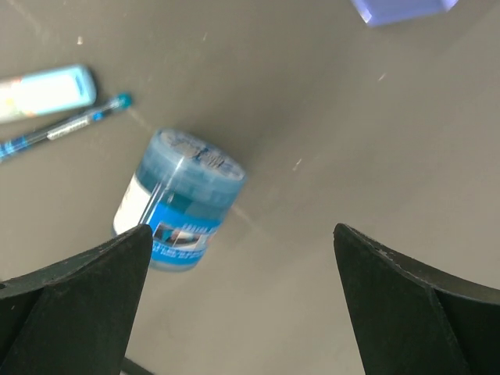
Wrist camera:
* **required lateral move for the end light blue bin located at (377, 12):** right
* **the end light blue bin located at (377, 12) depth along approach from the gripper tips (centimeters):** 12.3
